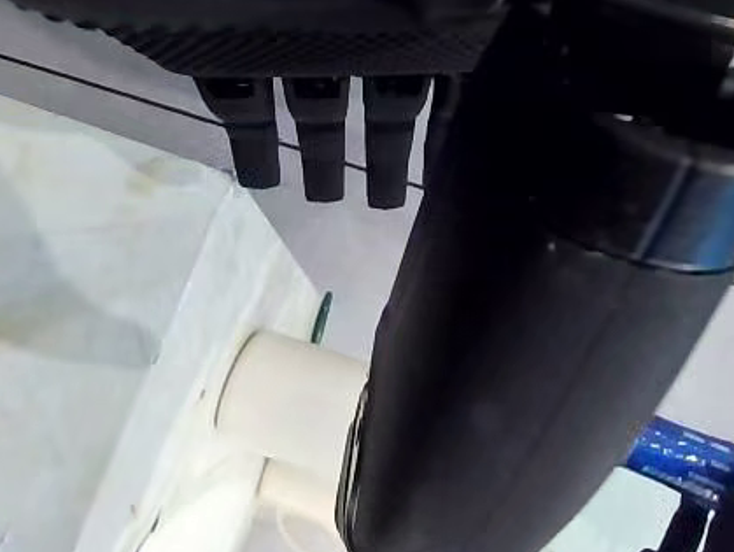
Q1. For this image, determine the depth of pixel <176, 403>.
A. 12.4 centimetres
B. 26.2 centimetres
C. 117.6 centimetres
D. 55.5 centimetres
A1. B

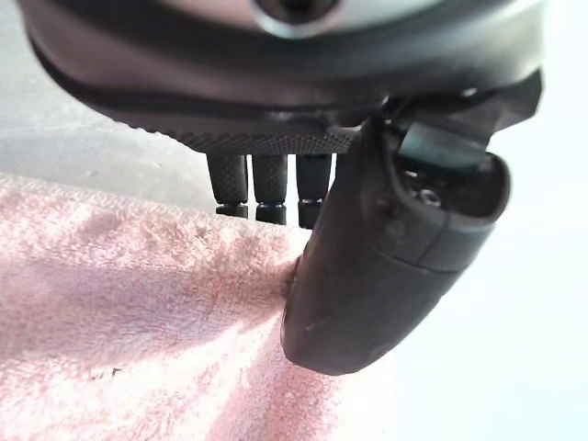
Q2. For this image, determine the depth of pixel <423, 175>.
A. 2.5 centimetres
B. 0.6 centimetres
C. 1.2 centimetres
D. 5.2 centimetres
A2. D

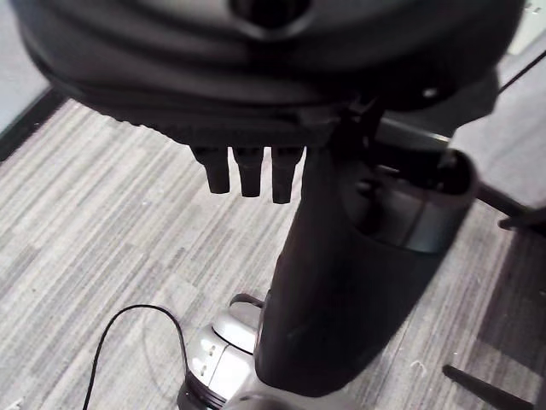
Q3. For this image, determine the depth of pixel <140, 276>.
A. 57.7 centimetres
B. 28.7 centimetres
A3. A

